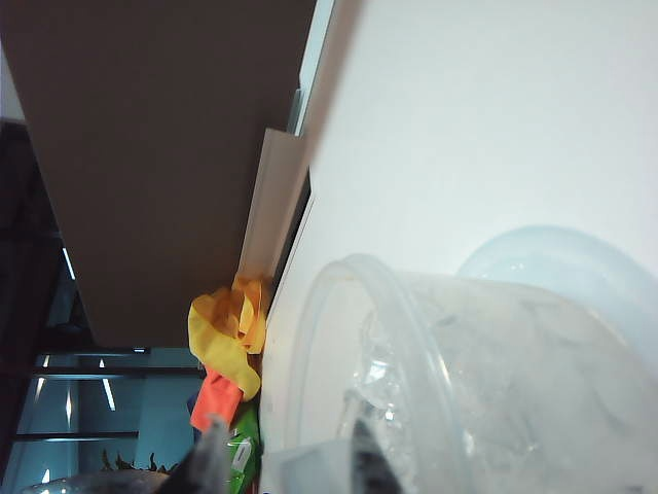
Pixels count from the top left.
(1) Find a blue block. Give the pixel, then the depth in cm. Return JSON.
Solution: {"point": null, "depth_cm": null}
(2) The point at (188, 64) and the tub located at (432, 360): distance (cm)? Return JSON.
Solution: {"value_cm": 52.9}
